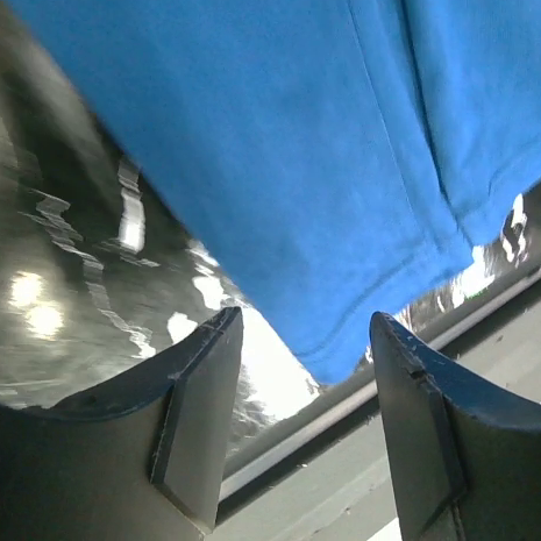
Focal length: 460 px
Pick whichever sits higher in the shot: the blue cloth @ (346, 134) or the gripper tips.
The blue cloth @ (346, 134).

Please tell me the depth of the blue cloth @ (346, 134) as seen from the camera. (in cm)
16.2 cm.

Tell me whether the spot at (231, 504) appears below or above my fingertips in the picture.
Below.

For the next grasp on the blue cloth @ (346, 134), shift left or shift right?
Right.

